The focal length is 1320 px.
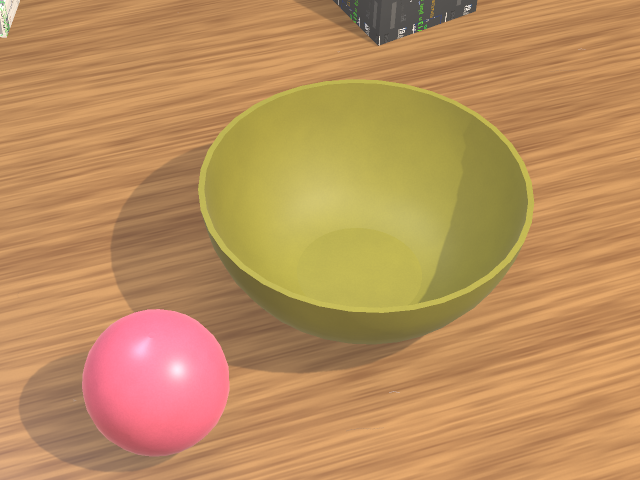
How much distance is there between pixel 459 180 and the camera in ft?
2.313

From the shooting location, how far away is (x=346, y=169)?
723 millimetres

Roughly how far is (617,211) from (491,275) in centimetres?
15.8

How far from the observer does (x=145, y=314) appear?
0.593 meters

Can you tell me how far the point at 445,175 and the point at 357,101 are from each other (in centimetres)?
6.2

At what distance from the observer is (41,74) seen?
31.72 inches

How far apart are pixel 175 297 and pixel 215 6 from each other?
25.2cm

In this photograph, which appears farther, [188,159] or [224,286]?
[188,159]

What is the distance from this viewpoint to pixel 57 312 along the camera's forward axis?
2.213 ft

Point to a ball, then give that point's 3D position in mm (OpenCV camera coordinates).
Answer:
(155, 382), at (-71, 61, 571)

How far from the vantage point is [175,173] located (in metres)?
0.749

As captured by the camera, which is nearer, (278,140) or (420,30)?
(278,140)

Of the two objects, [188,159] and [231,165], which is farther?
[188,159]

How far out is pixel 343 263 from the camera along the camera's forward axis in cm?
69.9

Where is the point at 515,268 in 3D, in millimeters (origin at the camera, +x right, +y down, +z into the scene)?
(104, 15, 706)

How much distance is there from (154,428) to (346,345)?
0.418ft

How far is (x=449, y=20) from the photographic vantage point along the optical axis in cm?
85.5

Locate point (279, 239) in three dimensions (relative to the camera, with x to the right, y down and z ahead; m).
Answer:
(-0.022, 0.000, 0.704)
